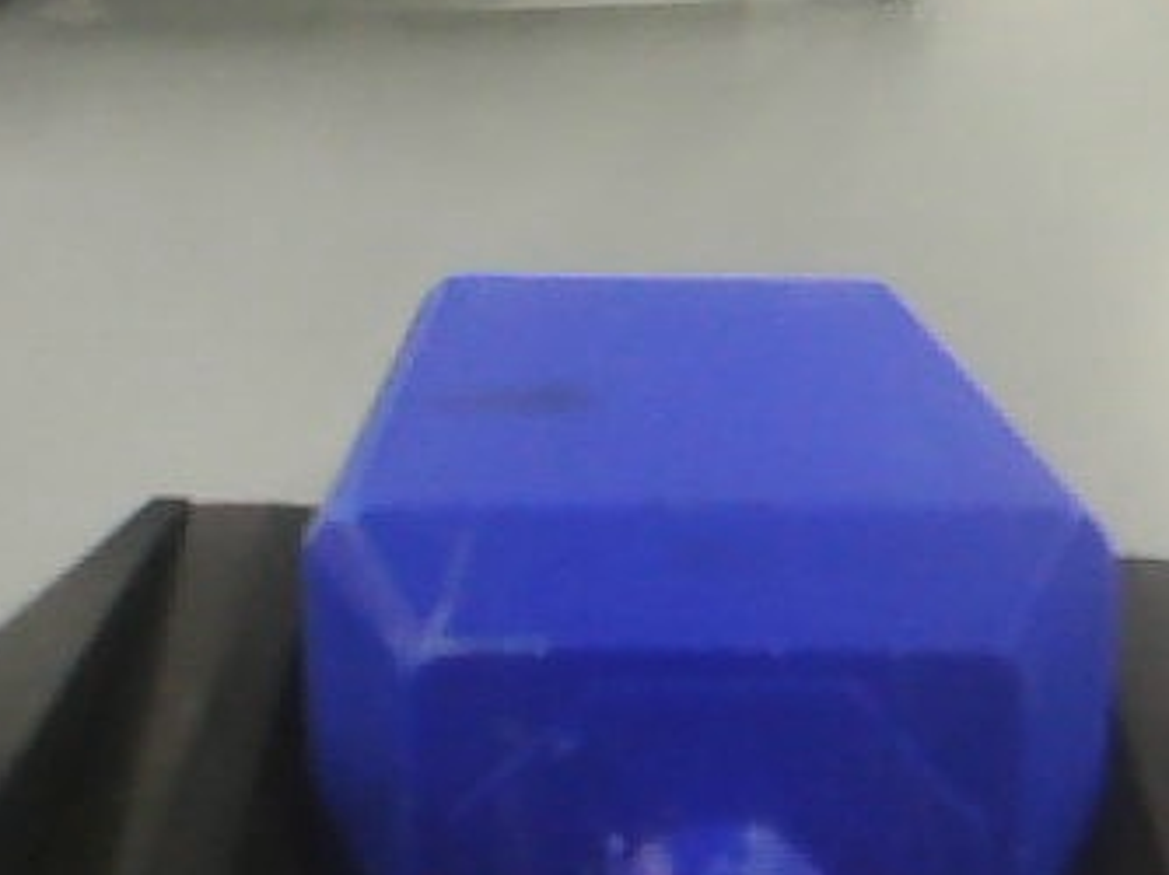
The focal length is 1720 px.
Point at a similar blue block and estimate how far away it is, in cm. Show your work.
Location: (712, 617)
Endpoints: (309, 736), (1104, 736)
Apparent size = 1104 − 309 = 795 px
True size ≈ 4.2 cm
Depth = focal length × true size / apparent size = 1720 × 4.2 / 795 = 9.1 cm
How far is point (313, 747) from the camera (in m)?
0.094
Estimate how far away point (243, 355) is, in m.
1.876
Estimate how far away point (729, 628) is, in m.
0.082
